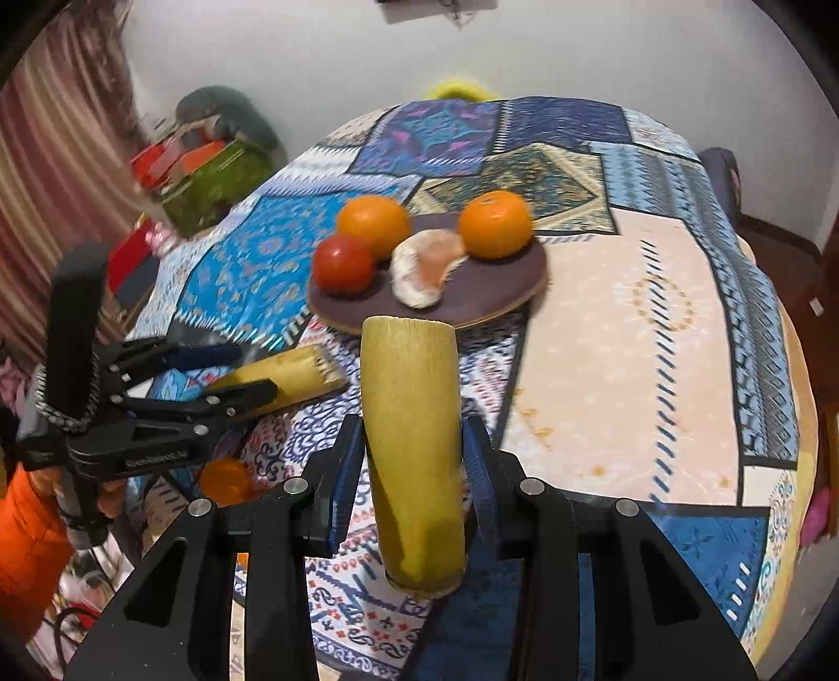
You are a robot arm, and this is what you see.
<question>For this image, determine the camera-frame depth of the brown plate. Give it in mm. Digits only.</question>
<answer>232</answer>
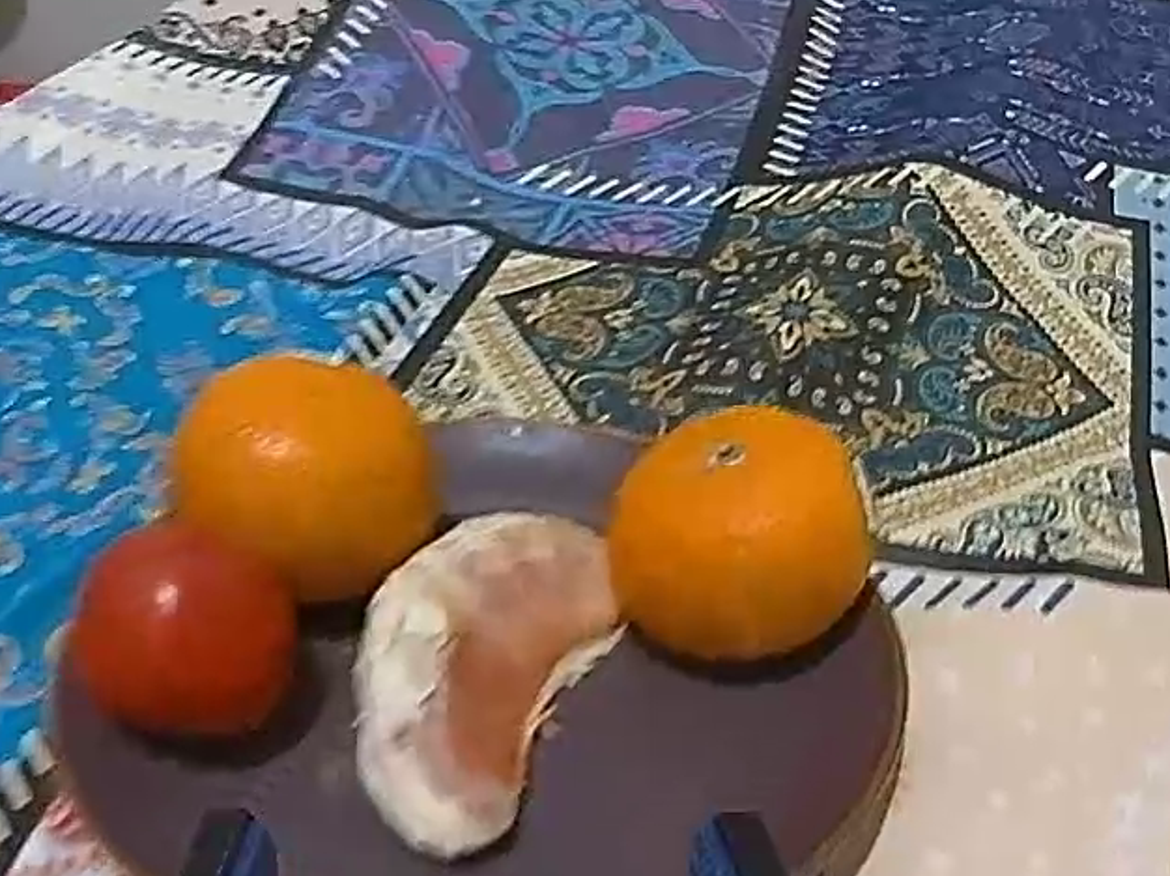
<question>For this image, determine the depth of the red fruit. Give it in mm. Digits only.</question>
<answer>232</answer>
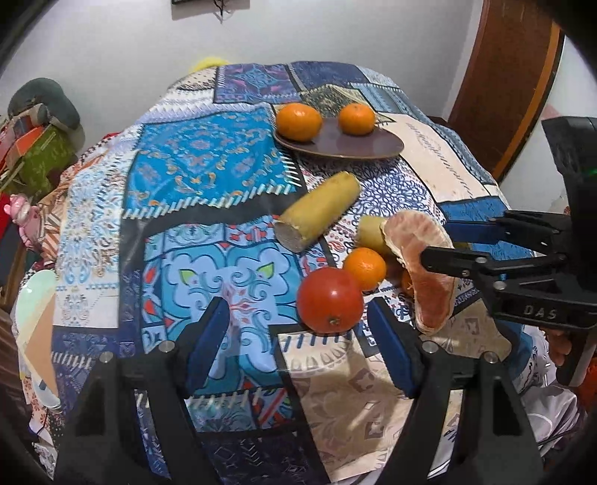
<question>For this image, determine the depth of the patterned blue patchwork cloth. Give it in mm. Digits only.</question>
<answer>215</answer>
